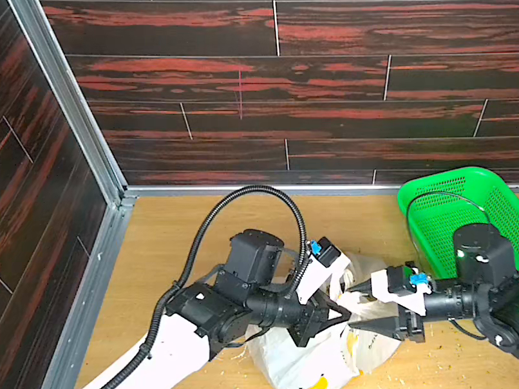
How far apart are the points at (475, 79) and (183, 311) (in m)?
0.784
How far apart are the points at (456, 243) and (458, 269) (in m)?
0.041
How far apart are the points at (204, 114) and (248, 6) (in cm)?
27.1
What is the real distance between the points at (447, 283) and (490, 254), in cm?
9.5
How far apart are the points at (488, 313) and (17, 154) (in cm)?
86.0
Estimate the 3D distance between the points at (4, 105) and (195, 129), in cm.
38.5
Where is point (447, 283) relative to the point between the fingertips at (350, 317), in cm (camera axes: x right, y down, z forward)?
12.2, -6.4, -10.2
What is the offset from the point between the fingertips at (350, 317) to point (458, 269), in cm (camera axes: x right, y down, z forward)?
12.9, -8.3, -12.8
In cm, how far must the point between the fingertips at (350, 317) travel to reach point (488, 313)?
22.5
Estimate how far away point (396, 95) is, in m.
1.028
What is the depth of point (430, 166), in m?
1.202
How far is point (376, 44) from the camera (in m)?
0.936
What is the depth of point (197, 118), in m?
1.086
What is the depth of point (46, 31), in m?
0.915
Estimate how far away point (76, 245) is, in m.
1.093
